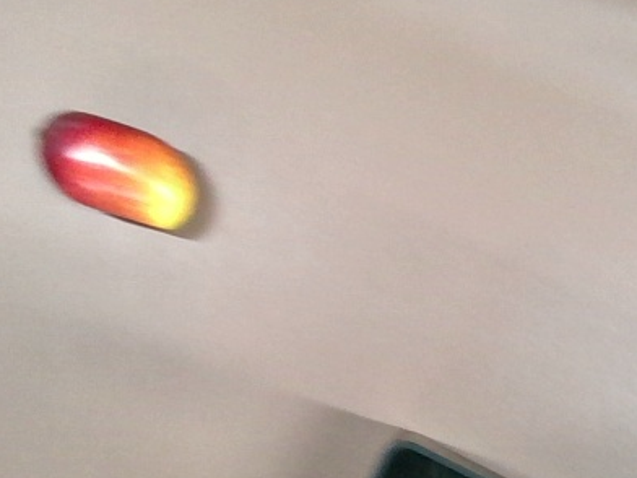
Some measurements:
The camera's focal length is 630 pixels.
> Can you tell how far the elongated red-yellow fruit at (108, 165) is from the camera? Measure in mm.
427 mm
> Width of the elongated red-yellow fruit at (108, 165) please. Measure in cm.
6.1 cm
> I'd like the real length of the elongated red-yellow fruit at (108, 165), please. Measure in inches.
4.4 in
